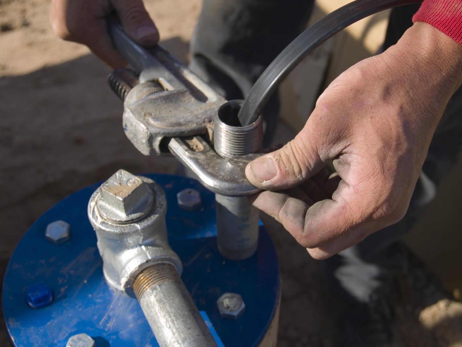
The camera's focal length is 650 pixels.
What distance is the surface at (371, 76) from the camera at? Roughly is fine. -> 16 in
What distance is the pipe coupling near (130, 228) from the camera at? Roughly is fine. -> 17 in
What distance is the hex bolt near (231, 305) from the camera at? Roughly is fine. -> 18 in
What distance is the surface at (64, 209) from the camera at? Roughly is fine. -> 21 in
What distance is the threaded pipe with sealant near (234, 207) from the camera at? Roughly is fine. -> 18 in
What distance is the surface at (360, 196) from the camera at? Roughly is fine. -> 16 in
